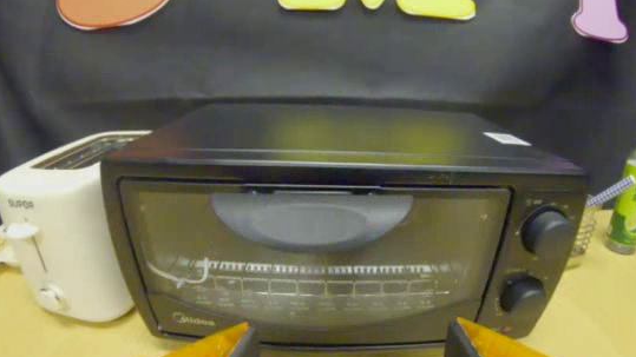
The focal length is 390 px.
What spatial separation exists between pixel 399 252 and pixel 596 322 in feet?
0.820

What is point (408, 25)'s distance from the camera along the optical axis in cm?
57.7

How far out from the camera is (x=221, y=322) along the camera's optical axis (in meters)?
0.255

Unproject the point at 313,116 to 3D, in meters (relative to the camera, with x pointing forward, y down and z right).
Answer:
(0.354, -0.066, -0.005)

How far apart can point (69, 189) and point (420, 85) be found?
0.523m

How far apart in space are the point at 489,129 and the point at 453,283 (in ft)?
0.552

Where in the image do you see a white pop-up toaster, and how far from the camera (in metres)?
(64, 240), 0.259 metres

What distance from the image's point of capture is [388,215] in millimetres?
217

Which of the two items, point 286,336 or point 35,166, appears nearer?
point 286,336

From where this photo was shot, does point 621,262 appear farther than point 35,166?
Yes

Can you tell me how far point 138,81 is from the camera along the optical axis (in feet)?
1.944

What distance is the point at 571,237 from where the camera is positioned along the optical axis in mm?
205

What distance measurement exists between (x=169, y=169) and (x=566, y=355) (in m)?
0.351

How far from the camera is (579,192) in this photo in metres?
0.207

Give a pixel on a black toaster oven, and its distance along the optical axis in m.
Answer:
(329, 229), 0.221 m

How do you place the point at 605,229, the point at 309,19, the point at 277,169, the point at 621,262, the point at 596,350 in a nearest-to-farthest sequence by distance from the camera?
the point at 277,169 → the point at 596,350 → the point at 621,262 → the point at 605,229 → the point at 309,19

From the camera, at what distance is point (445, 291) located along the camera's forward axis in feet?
0.786

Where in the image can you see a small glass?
[587, 229]

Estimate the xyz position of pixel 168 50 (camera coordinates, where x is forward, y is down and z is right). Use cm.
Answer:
(58.2, -24.6, -25.5)

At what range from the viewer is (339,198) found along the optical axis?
0.703ft
